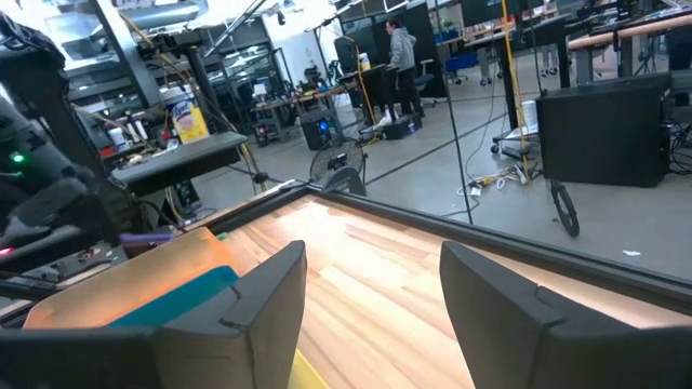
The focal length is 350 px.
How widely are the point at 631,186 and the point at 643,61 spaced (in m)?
1.119

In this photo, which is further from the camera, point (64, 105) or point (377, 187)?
point (377, 187)

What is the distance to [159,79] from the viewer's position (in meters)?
1.263

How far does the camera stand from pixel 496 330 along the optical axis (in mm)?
75

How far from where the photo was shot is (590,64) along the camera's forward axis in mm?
2105

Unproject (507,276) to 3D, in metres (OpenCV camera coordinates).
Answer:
(0.038, 0.018, 0.079)

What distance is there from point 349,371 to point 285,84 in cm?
516.5

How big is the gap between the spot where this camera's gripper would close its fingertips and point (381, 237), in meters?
0.428

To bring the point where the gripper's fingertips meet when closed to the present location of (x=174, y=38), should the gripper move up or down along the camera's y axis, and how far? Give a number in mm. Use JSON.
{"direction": "up", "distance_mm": 543}

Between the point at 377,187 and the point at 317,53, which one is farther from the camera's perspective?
the point at 317,53

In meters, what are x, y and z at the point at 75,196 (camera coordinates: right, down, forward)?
(-0.266, 0.000, 0.344)

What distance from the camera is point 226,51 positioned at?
4.997m

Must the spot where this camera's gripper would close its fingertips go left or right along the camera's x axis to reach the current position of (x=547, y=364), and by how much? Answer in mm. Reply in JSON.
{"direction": "right", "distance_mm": 25}

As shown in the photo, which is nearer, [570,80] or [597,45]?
[597,45]

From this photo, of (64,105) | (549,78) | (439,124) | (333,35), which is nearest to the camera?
(64,105)

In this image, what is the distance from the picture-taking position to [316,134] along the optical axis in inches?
186.89

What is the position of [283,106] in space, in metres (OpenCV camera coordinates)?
(-0.884, -1.355, 5.254)

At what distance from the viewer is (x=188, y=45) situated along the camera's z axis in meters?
1.193

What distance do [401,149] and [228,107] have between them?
9.045ft

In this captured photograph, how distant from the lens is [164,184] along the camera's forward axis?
0.955 meters

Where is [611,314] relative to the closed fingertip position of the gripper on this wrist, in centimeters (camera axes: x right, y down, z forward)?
(21.4, 8.1, 18.0)

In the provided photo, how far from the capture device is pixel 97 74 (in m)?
4.417

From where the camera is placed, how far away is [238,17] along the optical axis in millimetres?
4842

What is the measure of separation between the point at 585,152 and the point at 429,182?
3.644 feet

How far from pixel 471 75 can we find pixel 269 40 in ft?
9.760

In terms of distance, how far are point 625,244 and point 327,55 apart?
4.380 meters

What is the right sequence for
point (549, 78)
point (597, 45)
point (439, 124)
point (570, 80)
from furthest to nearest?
point (439, 124) > point (549, 78) > point (570, 80) > point (597, 45)
